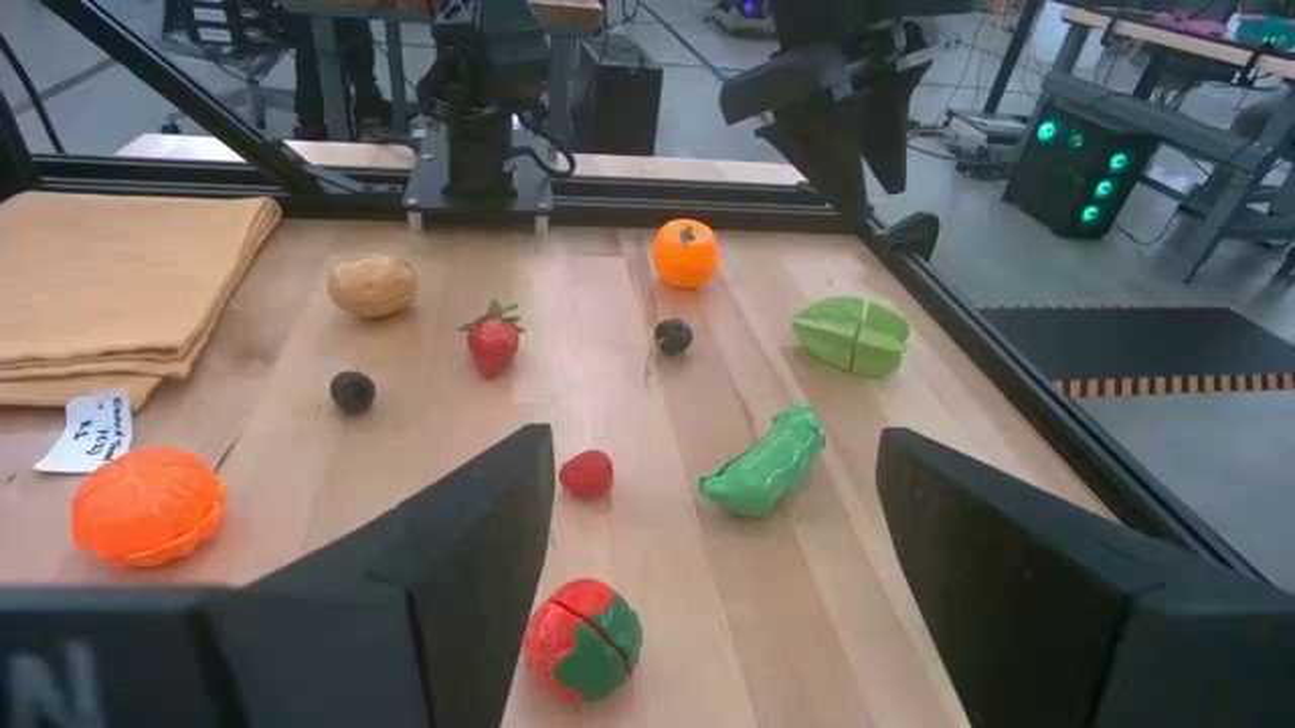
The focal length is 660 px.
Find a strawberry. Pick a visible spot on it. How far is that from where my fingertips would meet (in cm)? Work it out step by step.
Where the fingertips would meet: pixel (708, 469), depth ~ 10.9 cm
Strawberry: pixel (492, 332), depth ~ 40.3 cm
Ahead = object depth - fingertip depth = 40.3 - 10.9 = 29.4 cm
Right of the fingertips ~ -10.4 cm
Down from the fingertips ~ -3.4 cm
Straight-line distance = sqrt(ahead**2 + right**2 + down**2) = sqrt(29.4**2 + (-10.4)**2 + (-3.4)**2) = 31.4 cm
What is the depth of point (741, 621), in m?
0.29
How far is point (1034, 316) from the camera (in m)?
2.33
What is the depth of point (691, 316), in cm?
49.2
